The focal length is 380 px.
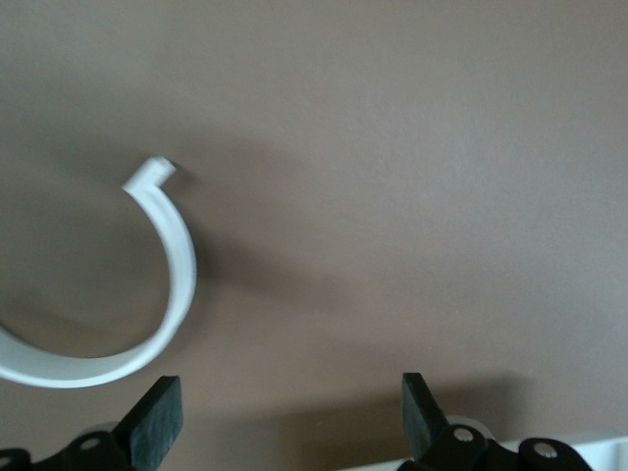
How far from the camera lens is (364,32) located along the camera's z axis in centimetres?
23.5

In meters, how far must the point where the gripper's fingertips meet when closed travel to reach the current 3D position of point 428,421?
0.07

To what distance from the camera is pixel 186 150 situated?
0.799 ft

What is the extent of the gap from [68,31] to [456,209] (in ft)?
0.88

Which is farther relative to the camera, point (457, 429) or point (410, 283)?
point (410, 283)

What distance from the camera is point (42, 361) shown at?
0.26 metres

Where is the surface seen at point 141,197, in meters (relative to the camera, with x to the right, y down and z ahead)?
(-0.106, -0.025, 0.229)

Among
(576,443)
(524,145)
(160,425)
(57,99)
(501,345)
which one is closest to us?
(160,425)

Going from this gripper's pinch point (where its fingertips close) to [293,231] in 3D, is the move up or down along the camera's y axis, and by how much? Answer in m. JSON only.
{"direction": "up", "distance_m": 0.068}

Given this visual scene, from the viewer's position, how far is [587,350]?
304 millimetres

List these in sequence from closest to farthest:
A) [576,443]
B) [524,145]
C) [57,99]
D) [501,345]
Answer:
[57,99] < [524,145] < [501,345] < [576,443]

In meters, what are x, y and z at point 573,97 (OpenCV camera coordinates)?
(0.174, -0.096, 0.255)

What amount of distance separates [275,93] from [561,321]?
27.5cm

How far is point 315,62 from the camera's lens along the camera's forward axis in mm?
237

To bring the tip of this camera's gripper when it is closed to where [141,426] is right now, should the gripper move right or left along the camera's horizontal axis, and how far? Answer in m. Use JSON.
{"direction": "left", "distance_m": 0.044}

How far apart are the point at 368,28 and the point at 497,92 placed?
3.76 inches

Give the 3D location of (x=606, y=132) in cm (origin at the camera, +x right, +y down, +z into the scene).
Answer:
(20.2, -7.4, 26.3)

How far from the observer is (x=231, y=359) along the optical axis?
282mm

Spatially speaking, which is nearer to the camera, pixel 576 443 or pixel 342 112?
pixel 342 112

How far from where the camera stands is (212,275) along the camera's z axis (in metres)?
0.27

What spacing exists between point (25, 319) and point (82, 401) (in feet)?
0.24

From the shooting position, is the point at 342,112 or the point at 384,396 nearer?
the point at 342,112

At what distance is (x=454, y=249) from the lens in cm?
27.4

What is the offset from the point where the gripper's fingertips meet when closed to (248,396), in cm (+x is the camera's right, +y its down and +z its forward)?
(-4.2, 5.8, 12.6)

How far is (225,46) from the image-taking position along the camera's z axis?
0.757 ft

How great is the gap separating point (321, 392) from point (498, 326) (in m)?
0.15

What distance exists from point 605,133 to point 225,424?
35.1 centimetres
